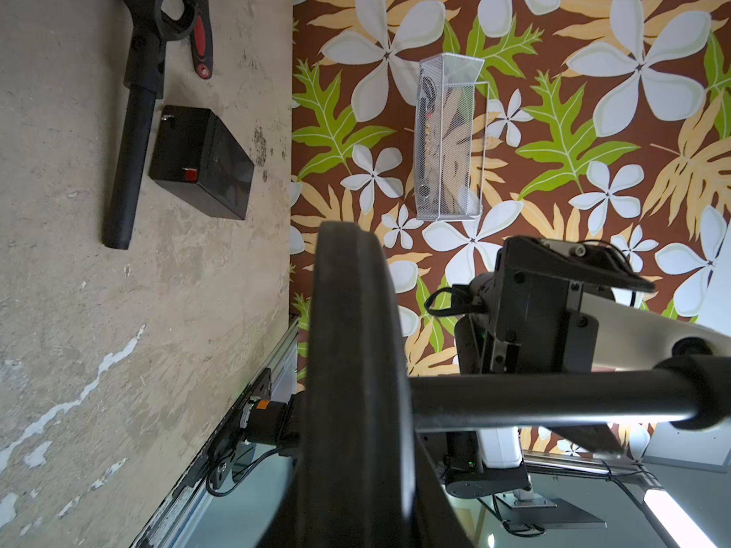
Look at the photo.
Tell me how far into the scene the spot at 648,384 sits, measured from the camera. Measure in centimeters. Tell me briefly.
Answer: The distance from the camera to the spot at 648,384 is 11.6 centimeters.
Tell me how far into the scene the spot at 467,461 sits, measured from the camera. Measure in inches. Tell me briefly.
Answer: From the viewpoint of this photo, the spot at 467,461 is 19.1 inches away.
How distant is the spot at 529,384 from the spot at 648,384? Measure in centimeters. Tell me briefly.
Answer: distance from the spot at 648,384 to the spot at 529,384 is roughly 4.8 centimeters
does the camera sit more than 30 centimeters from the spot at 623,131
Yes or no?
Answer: Yes.
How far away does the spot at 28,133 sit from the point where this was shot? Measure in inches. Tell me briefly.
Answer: The estimated depth of the spot at 28,133 from the camera is 7.2 inches.
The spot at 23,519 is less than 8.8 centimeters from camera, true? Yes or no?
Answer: No.
